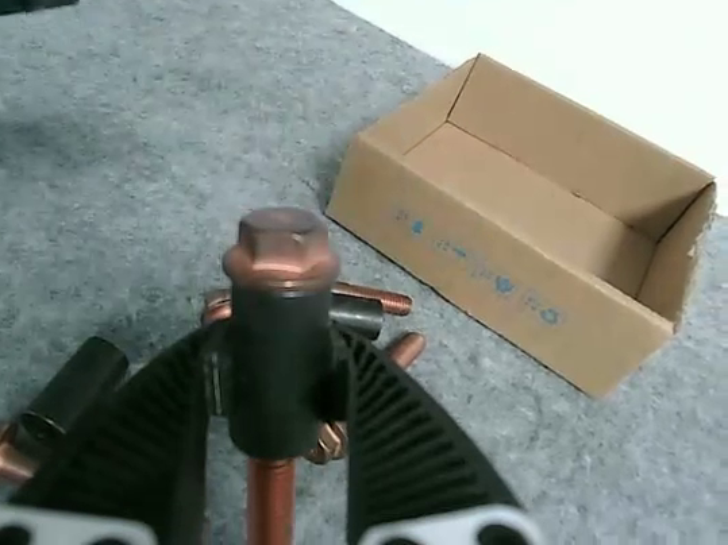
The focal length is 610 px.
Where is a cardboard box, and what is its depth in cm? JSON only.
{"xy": [549, 221], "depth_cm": 34.8}
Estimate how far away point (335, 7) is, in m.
0.504
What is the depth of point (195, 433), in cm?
9.5
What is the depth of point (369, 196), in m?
0.282
